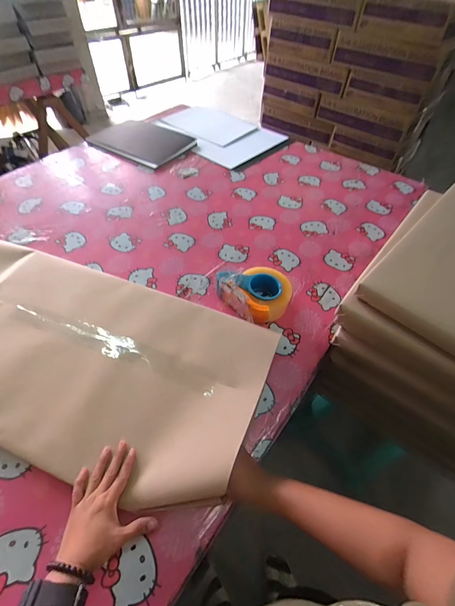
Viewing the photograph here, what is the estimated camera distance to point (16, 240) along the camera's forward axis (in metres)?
0.828

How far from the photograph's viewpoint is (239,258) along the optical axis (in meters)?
0.812

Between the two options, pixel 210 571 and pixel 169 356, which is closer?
pixel 169 356

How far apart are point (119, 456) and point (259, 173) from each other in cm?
97.8

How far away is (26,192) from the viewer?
981mm

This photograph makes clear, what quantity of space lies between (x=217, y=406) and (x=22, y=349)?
0.399 m

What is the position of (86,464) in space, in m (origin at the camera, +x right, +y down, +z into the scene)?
(-0.222, 0.256, 0.467)

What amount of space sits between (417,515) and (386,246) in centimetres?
120.1

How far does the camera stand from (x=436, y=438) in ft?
2.139

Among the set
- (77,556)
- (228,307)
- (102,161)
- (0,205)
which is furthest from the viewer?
(102,161)

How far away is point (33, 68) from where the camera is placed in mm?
1613

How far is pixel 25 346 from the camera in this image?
0.581 metres

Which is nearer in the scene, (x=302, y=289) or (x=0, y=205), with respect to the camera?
(x=302, y=289)

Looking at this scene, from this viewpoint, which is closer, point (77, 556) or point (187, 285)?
point (77, 556)

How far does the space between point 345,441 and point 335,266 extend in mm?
815

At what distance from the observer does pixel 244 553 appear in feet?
3.484

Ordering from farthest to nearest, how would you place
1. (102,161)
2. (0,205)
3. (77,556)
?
(102,161)
(0,205)
(77,556)

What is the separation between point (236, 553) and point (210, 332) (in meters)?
0.964

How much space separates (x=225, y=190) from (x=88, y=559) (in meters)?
0.973

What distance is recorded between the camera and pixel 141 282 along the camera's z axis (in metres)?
0.750

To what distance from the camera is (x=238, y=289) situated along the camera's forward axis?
2.181 feet

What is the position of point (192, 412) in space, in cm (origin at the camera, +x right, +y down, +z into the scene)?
(-6.0, 18.8, 50.5)

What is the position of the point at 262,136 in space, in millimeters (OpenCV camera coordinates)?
(152, -723, 1282)
